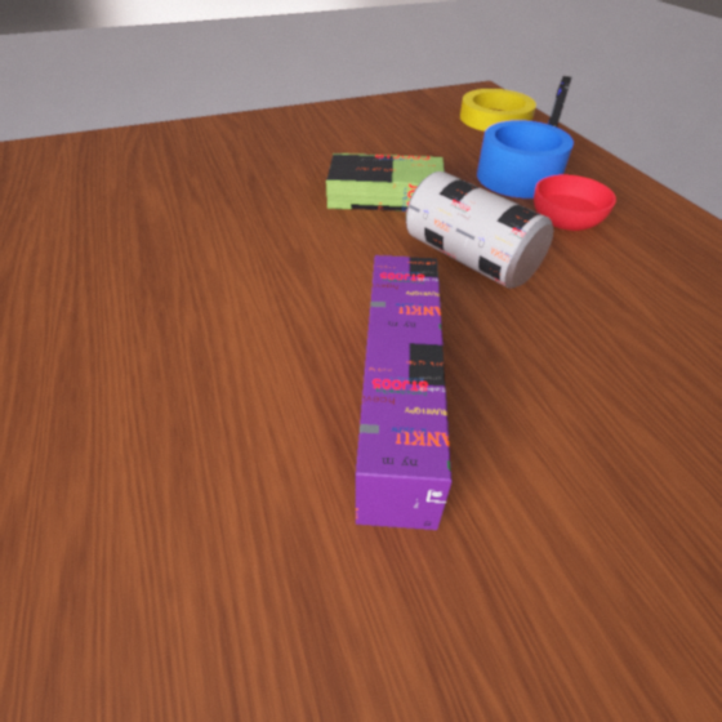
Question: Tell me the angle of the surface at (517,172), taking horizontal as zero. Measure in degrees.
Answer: about 90 degrees

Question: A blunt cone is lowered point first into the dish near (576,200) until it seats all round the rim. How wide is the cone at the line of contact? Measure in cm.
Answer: about 7.6cm

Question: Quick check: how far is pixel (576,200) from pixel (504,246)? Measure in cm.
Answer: about 20.3cm

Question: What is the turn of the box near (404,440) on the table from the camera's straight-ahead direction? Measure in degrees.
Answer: about 4 degrees

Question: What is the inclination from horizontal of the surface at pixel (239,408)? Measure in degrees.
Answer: about 0 degrees

